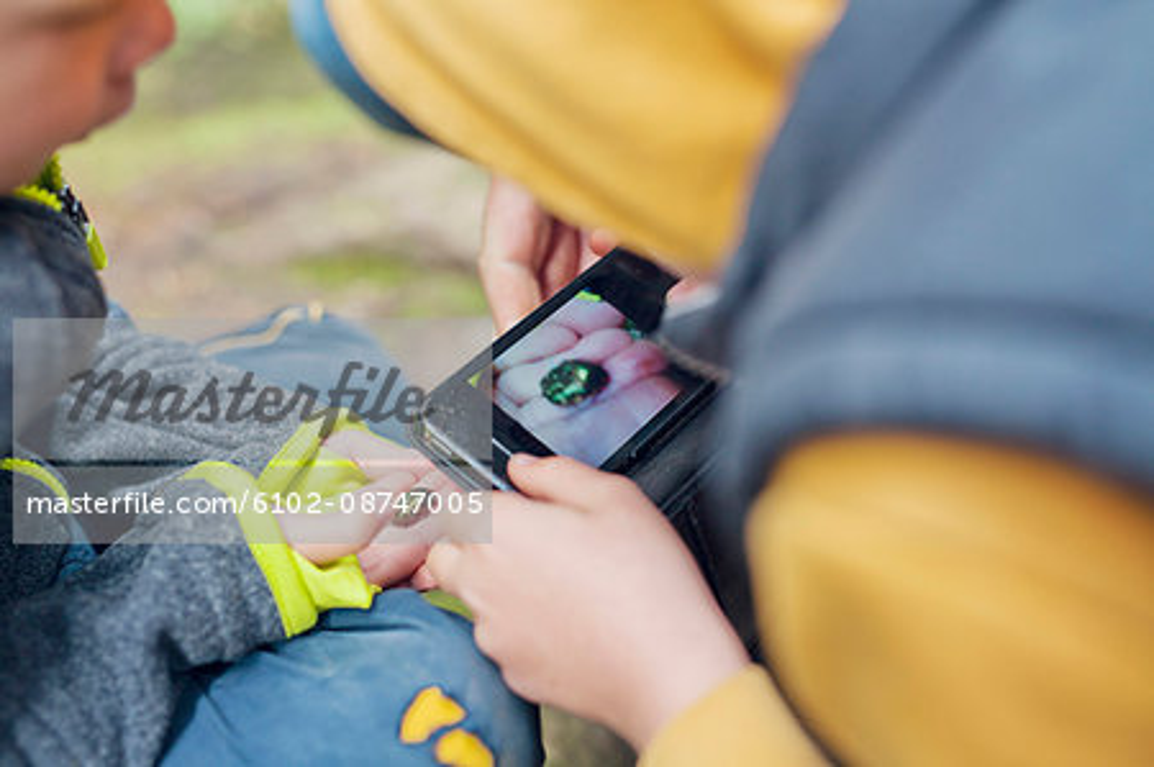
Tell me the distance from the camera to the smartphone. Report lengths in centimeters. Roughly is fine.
60
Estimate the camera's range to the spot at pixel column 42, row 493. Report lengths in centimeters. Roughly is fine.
60
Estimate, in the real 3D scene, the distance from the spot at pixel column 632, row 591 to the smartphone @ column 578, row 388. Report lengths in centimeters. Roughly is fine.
9
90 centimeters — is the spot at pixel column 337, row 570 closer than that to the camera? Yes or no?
yes
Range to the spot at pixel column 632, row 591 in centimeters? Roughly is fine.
54
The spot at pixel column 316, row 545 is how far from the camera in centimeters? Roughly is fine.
60
